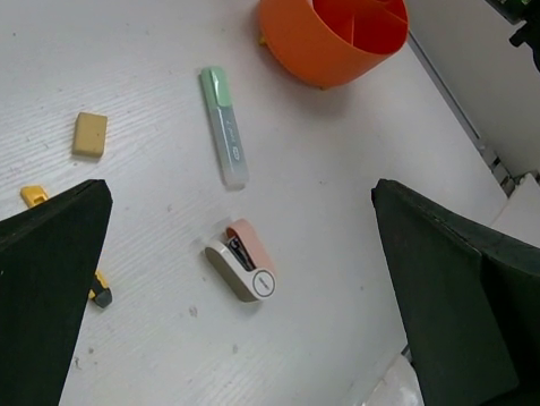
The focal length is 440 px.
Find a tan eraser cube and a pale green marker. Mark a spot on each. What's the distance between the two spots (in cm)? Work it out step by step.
Tan eraser cube: pixel (91, 127), depth ~ 34.8 cm
Pale green marker: pixel (214, 82), depth ~ 42.0 cm
Offset across the image ~ 10.1 cm
Depth offset = 42.0 - 34.8 = 7.2 cm
Distance = sqrt(offset across the image**2 + depth offset**2) = sqrt(10.1**2 + 7.2**2) = 12.4 cm
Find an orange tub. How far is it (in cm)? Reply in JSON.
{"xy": [330, 42], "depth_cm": 42.0}
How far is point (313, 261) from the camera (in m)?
0.422
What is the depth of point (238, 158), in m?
0.408
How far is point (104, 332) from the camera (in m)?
0.312
